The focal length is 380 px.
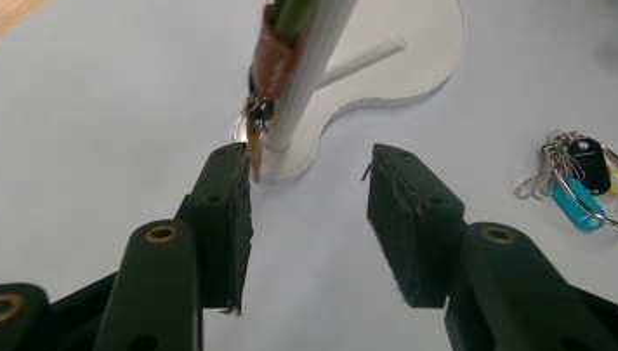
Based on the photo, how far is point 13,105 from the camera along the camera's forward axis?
9.29 inches

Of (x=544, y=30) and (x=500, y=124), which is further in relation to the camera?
(x=544, y=30)

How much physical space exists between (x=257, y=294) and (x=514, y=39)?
31.8cm

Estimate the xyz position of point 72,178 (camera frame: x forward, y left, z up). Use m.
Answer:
(0.232, 0.152, -0.002)

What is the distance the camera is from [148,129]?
25.3cm

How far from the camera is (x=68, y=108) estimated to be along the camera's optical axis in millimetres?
244

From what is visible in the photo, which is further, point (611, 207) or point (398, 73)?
point (611, 207)

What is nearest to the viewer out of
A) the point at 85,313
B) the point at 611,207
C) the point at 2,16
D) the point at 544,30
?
the point at 85,313

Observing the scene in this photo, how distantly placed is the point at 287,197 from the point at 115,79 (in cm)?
14.6

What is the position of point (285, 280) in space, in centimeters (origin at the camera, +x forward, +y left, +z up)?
(24.6, 1.6, -6.9)

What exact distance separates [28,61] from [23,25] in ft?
0.097

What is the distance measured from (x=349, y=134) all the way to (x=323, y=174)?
1.53 inches

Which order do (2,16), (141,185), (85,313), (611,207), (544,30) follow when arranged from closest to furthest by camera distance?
(85,313) < (141,185) < (2,16) < (611,207) < (544,30)

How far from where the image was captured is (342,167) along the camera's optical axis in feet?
0.914

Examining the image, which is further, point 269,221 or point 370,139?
point 370,139

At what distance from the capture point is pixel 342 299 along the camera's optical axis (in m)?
0.252

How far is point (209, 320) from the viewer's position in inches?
9.00

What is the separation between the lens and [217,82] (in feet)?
0.899

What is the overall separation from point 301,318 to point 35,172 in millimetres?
193

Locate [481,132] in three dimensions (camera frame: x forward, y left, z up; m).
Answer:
(0.316, -0.140, 0.035)

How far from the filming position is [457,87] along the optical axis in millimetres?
323

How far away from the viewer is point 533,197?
0.310 meters

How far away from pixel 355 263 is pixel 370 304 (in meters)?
0.029
